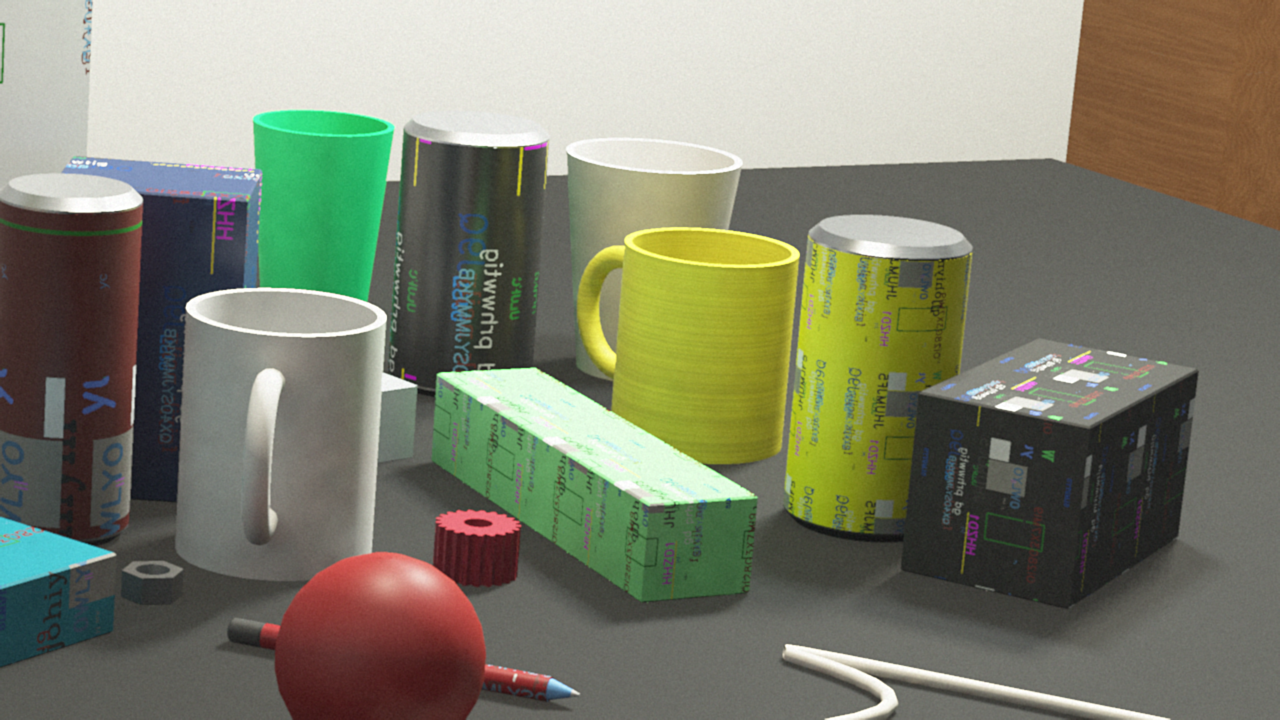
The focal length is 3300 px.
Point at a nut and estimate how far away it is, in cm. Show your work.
Position in the image: (152, 582)
Edges: (122, 583), (182, 583)
Size in pixels = 182 - 122 = 60 px
True size ≈ 2.1 cm
Depth = focal length · true size / size in pixels = 3300 · 2.1 / 60 = 115.5 cm
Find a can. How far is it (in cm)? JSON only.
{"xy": [68, 352], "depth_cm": 121.1}
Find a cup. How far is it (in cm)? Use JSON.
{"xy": [320, 198], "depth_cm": 152.7}
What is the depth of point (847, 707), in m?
1.134
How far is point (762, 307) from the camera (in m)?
1.410
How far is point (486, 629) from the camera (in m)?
1.183
